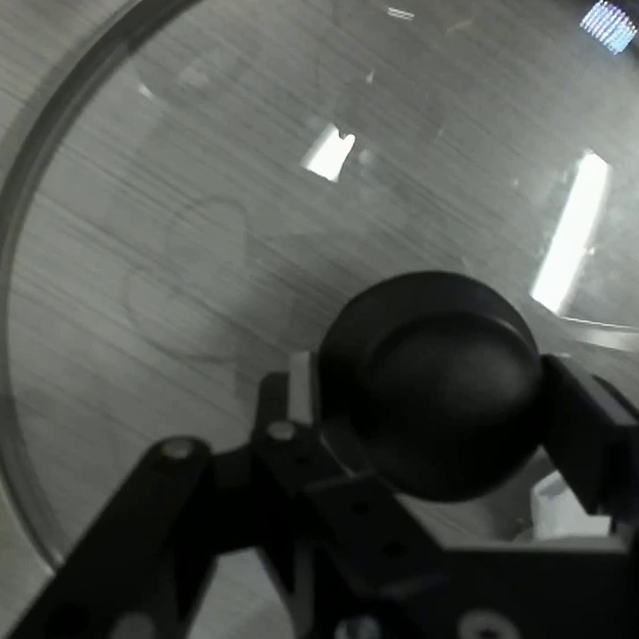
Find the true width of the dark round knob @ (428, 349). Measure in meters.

My estimate is 0.056 meters.

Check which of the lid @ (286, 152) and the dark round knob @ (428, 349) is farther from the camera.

I think the lid.

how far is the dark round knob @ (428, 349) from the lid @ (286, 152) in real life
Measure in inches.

approx 3.0 inches

